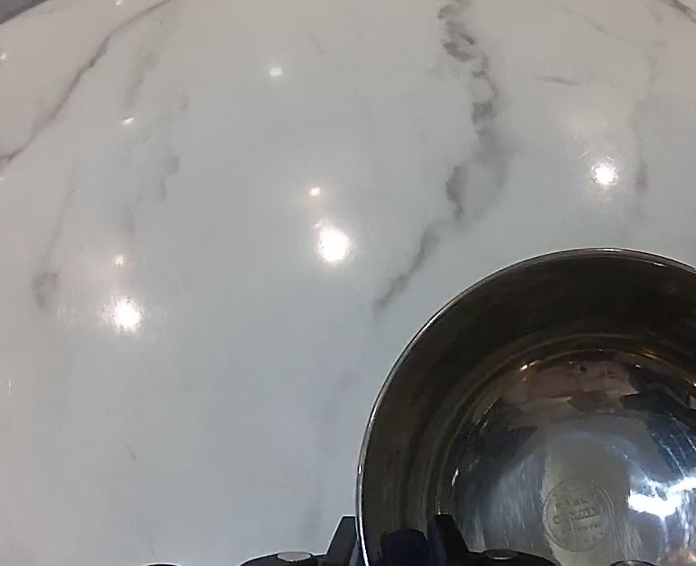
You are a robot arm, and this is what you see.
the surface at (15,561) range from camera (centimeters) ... 20.1
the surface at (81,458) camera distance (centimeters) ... 22.0
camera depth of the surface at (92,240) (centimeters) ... 27.2
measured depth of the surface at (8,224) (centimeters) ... 28.7
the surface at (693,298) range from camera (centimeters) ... 15.3
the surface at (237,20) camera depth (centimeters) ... 34.4
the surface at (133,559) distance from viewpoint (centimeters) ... 19.8
